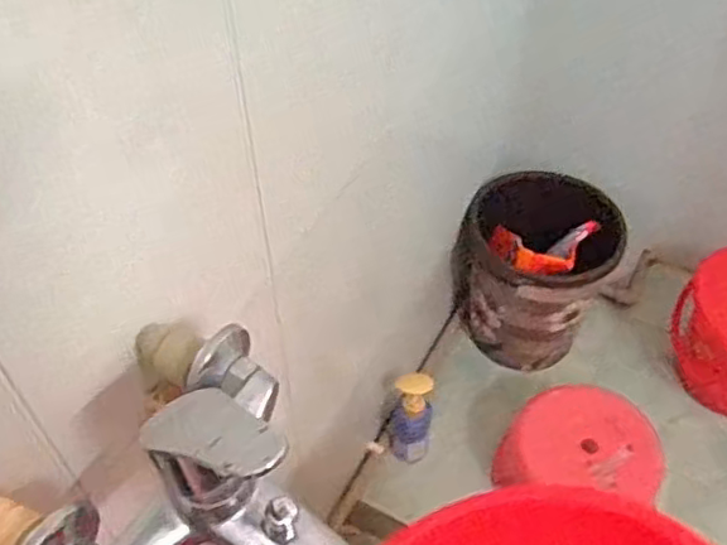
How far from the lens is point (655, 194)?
5.269 feet

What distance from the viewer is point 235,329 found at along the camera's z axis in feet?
1.714

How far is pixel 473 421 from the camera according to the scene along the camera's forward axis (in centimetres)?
133.6

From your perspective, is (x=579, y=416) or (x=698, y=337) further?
(x=698, y=337)

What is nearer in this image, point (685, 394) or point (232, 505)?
point (232, 505)

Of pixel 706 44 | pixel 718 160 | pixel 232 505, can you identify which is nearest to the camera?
pixel 232 505

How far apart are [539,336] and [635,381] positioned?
0.237 m

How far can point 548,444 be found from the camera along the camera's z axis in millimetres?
1180

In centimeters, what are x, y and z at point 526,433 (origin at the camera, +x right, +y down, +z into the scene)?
(26.1, 25.7, 119.5)

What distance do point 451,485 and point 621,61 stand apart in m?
0.857

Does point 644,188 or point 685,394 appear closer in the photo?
point 685,394

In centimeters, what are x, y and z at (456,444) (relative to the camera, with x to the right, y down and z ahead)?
(16.3, 30.3, 131.6)

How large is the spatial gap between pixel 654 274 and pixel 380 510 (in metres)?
0.720

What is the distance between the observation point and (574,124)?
154.3 centimetres

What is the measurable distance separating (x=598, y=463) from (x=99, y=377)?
0.869 meters

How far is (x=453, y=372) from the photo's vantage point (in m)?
1.416

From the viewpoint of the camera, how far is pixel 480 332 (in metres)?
1.410

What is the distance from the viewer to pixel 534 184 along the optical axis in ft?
4.402

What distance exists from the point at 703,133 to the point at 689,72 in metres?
0.157

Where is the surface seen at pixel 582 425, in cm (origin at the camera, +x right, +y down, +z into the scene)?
(34.7, 24.3, 118.3)

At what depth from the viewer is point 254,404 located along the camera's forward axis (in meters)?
0.490

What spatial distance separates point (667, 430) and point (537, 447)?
0.290 meters

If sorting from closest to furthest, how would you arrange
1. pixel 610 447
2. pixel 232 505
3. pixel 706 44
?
pixel 232 505, pixel 610 447, pixel 706 44
